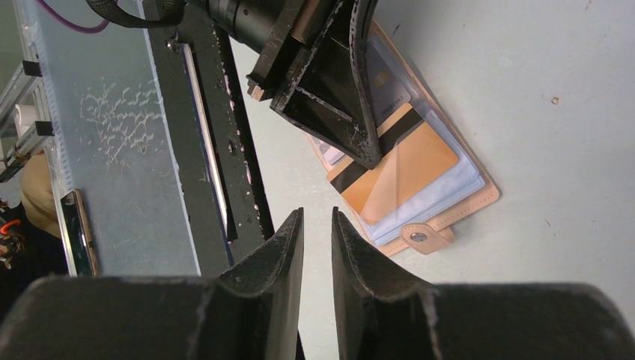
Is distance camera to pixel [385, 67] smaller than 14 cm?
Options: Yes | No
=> No
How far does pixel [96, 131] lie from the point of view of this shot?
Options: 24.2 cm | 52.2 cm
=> 52.2 cm
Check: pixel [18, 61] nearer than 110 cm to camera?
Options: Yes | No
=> Yes
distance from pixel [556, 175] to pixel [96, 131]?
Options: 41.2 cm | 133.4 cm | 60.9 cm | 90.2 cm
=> 60.9 cm
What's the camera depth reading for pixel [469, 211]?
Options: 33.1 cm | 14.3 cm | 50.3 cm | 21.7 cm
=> 21.7 cm
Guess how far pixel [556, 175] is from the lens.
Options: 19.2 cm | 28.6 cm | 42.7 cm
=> 19.2 cm
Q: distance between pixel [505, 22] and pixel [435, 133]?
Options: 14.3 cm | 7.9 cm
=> 7.9 cm
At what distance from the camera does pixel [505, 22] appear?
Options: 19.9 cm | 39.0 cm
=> 19.9 cm
